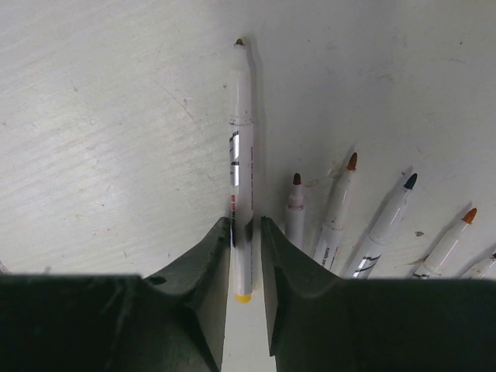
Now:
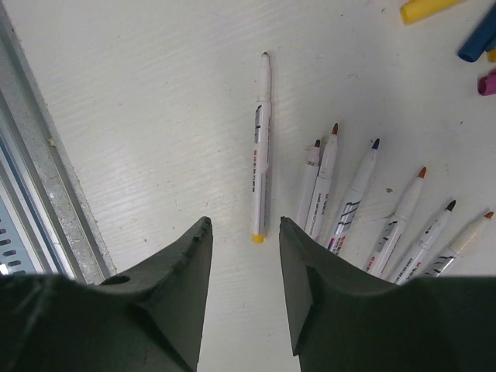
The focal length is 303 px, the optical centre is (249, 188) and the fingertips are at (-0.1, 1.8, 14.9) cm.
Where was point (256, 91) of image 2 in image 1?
[228, 105]
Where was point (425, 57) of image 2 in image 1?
out of view
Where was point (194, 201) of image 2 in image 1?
[151, 252]
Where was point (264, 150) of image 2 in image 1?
[246, 194]
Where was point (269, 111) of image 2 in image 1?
[251, 138]
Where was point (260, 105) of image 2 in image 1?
[236, 132]
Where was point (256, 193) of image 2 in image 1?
[239, 249]
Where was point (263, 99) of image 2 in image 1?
[241, 122]
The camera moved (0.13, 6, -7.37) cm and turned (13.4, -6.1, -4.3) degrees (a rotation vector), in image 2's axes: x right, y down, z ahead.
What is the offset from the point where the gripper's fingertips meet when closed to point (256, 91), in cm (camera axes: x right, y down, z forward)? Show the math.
In image 1: (228, 105)
Lens distortion: small
Corrected for the turn = (228, 105) rotated by (-13.4, 6.1, 4.3) degrees = (264, 178)
Parallax in y = 178 - 91 = 87 px
Pixels from centre = 178 - 188 = -10 px
Depth = (focal length * move down - pixels from centre * move ahead) / parallax = (303 * 6 - (-10) * (-7.37)) / 87 = (1818 - 73.7) / 87 = 1744.3 / 87 = 20.0 cm
Right of the camera = (x - centre x) * depth / focal length = (256 - 249) * 20.0 / 303 = 0.5 cm
Down from the camera = (y - centre y) * depth / focal length = (91 - 188) * 20.0 / 303 = -6.4 cm
From the fingertips = (right, down, depth) - fingertips = (0.5, -6.4, 20.0) - (-0.1, 1.8, 14.9) = (0.6, -8.2, 5.1) cm
Would the fingertips close on that exact spot? no
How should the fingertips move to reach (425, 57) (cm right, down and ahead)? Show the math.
In image 1: out of view, so can't triangulate
Depth by eye ~ 17.8 cm
Right of the camera ~ 10.5 cm
Down from the camera ~ -7.8 cm
From the fingertips = (right, down, depth) - fingertips = (10.5, -7.8, 17.8) - (-0.1, 1.8, 14.9) = (10.6, -9.6, 2.9) cm
Would the fingertips close on that exact spot? no
